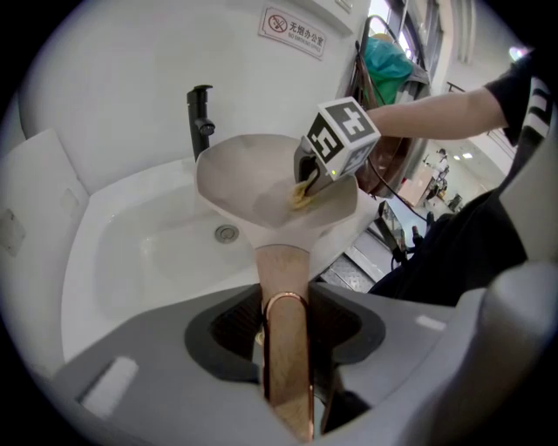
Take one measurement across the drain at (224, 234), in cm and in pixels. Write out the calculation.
Actual size ≈ 6.1 cm
Opposite edges: (214, 234), (238, 234)
Size in pixels = 238 - 214 = 24 px
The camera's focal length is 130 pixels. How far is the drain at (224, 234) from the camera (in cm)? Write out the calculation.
Depth = focal length × actual size / size in pixels = 130 × 6.1 / 24 = 33.0 cm
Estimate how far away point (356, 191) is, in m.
0.213
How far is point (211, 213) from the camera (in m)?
0.338
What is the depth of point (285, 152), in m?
0.323
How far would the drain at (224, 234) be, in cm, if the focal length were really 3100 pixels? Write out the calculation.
Depth = focal length × actual size / size in pixels = 3100 × 6.1 / 24 = 787.9 cm
